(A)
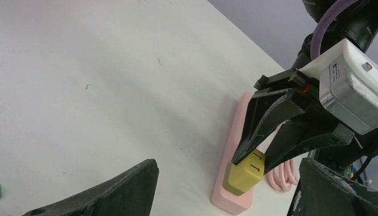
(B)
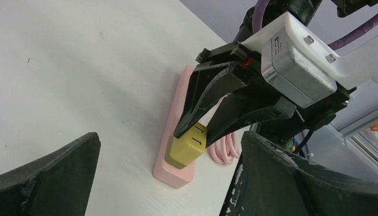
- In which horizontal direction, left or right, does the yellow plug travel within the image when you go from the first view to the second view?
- left
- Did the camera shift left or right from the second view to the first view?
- left
